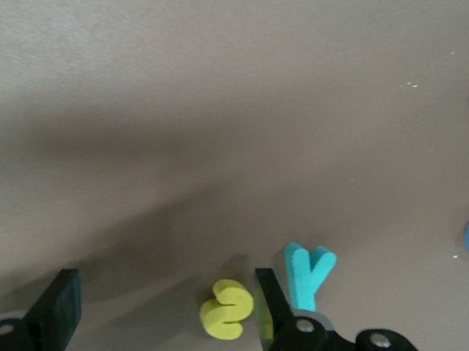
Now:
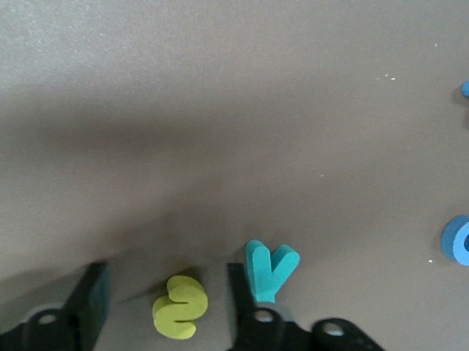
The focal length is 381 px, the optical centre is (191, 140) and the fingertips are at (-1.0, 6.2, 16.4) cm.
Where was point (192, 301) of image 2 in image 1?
[239, 303]
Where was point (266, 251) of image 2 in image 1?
[305, 253]
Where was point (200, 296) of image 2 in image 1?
[246, 298]
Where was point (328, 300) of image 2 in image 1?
[362, 298]
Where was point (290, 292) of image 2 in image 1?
[328, 292]
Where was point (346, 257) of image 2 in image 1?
[376, 255]
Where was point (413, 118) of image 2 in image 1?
[433, 122]
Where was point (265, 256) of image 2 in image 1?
[305, 258]
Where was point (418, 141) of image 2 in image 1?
[439, 143]
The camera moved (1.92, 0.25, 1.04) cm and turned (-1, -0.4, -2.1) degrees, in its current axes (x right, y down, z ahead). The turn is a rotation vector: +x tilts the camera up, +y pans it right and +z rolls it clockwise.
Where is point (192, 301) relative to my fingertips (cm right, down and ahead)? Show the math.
Match in image 1: (239, 303)
Lens distortion: small
Without the rotation = (239, 303) rotated by (1, 0.4, 2.1) degrees = (235, 297)
Parallax in x = 235 - 192 = 43 px
Pixels from centre = 235 - 191 = 44 px
Depth = (focal length * move right - pixels from centre * move ahead) / parallax = (381 * 1.92 - 44 * 1.04) / 43 = (731.52 - 45.76) / 43 = 685.76 / 43 = 15.9 cm
Right of the camera = (x - centre x) * depth / focal length = (192 - 191) * 15.9 / 381 = 0.0 cm
Down from the camera = (y - centre y) * depth / focal length = (301 - 140) * 15.9 / 381 = 6.7 cm
From the fingertips = (right, down, depth) - fingertips = (0.0, 6.7, 15.9) - (-1.0, 6.2, 16.4) = (1.0, 0.5, -0.5) cm
Between the fingers? yes
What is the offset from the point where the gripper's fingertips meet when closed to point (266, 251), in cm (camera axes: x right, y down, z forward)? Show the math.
Match in image 1: (305, 253)
Lens distortion: small
Without the rotation = (305, 253) rotated by (1, 0.4, 2.1) degrees = (303, 250)
Parallax in x = 303 - 266 = 37 px
Pixels from centre = 303 - 191 = 112 px
Depth = (focal length * move right - pixels from centre * move ahead) / parallax = (381 * 1.92 - 112 * 1.04) / 37 = (731.52 - 116.48) / 37 = 615.04 / 37 = 16.6 cm
Right of the camera = (x - centre x) * depth / focal length = (266 - 191) * 16.6 / 381 = 3.3 cm
Down from the camera = (y - centre y) * depth / focal length = (251 - 140) * 16.6 / 381 = 4.8 cm
From the fingertips = (right, down, depth) - fingertips = (3.3, 4.8, 16.6) - (-1.0, 6.2, 16.4) = (4.3, -1.4, 0.2) cm
Between the fingers? maybe
